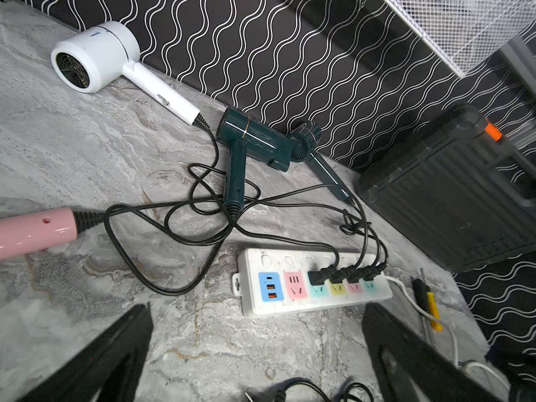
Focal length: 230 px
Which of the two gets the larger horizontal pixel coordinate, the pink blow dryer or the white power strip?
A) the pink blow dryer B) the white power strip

B

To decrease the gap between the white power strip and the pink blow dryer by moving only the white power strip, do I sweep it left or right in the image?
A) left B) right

A

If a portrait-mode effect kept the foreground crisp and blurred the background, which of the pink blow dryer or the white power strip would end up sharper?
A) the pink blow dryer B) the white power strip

A

